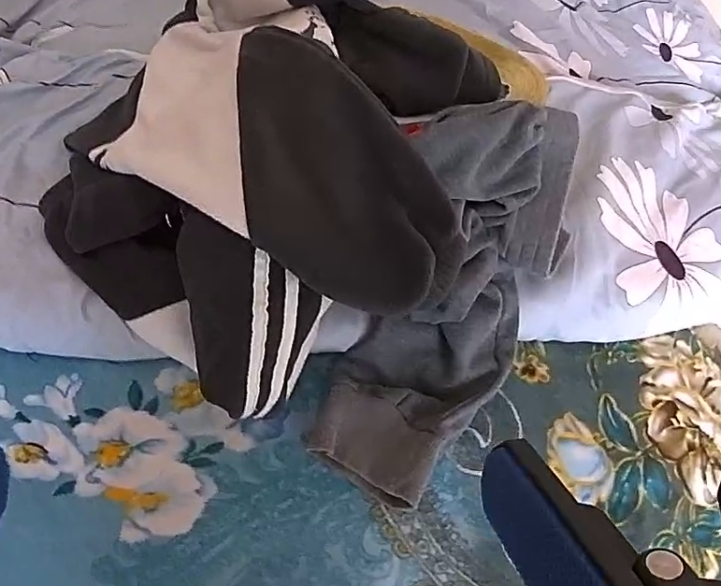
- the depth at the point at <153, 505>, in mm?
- 365 millimeters
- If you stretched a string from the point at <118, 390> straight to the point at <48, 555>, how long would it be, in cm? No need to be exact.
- 14 centimeters
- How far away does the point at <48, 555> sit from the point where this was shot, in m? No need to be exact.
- 0.32 meters
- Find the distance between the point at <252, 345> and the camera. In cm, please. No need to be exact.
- 35 centimeters
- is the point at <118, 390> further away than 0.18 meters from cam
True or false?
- true
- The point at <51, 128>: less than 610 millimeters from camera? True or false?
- true
